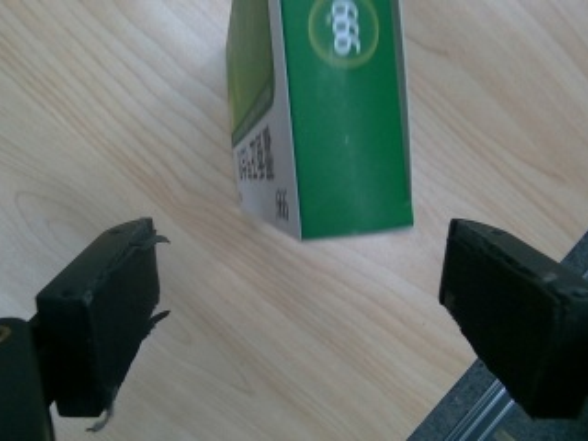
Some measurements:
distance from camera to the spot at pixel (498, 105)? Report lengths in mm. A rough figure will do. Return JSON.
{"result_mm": 253}
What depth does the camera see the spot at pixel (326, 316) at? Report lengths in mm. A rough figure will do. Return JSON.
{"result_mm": 243}
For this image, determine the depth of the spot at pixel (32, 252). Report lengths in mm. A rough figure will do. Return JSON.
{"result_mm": 207}
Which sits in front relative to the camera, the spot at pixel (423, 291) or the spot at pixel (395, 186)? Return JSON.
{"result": "spot at pixel (395, 186)"}
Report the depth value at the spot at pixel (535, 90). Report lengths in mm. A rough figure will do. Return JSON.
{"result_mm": 257}
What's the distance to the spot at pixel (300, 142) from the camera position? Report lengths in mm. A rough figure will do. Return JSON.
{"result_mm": 88}
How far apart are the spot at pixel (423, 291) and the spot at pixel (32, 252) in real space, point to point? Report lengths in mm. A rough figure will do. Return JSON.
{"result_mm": 229}
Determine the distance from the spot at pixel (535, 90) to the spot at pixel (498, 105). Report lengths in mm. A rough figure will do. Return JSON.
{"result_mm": 26}
